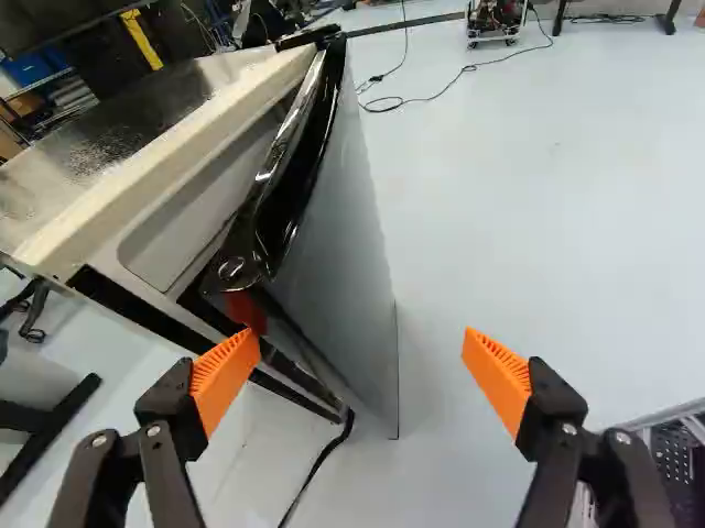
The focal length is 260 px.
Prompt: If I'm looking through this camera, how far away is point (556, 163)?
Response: Maybe 52 inches.

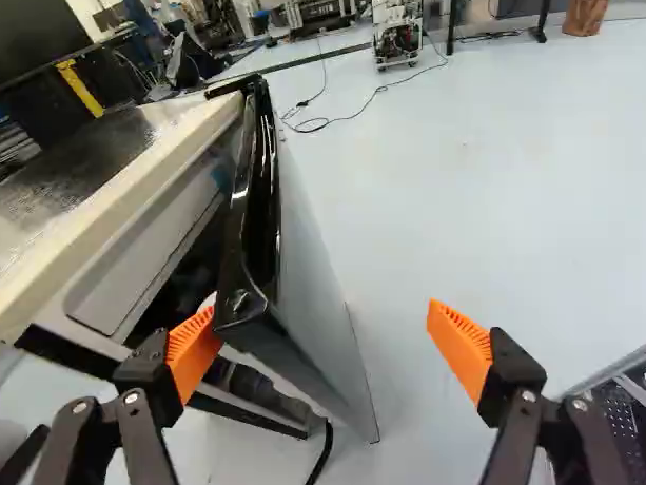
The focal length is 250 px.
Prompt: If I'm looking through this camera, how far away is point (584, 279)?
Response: Maybe 33 inches.

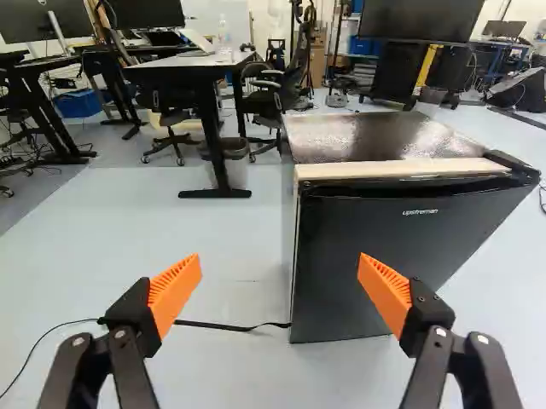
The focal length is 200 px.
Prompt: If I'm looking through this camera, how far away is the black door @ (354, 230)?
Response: Maybe 16 inches.

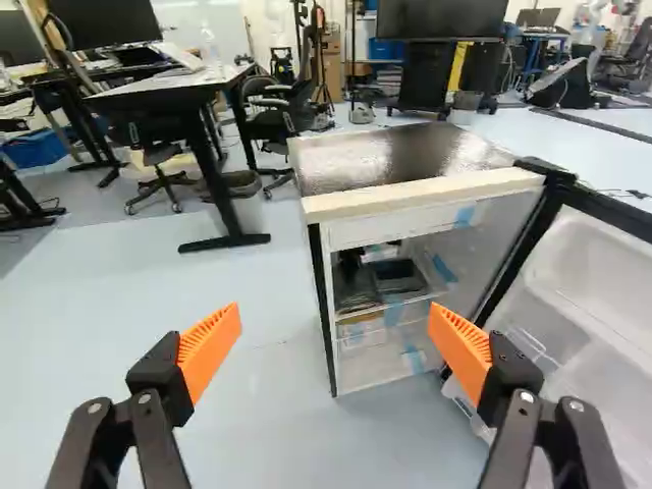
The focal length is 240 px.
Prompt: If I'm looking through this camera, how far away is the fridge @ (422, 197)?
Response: Maybe 16 inches.

